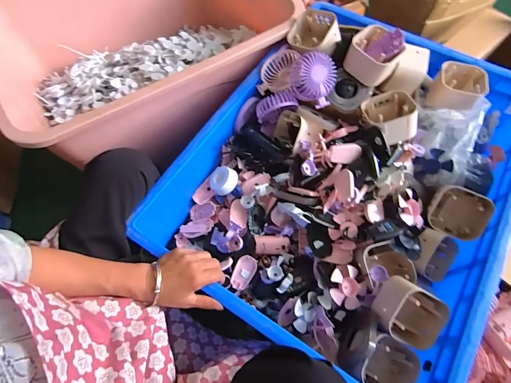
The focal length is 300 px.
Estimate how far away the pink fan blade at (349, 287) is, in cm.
52.6
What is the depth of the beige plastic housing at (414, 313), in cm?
48.6
